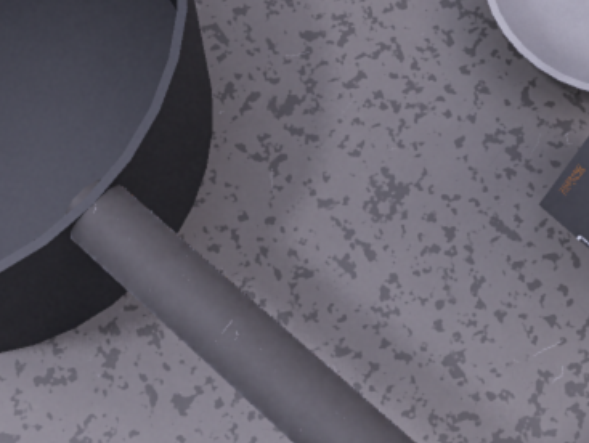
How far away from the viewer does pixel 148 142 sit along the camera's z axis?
0.336 meters

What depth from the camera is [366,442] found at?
0.286m

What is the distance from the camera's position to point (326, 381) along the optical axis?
0.296 meters

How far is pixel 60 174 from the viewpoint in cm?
44.3

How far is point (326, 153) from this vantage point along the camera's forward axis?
447 mm

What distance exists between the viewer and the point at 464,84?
45.3 centimetres

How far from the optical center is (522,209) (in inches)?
17.27

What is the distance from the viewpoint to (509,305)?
0.429 m

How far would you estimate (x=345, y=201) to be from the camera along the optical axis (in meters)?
0.441
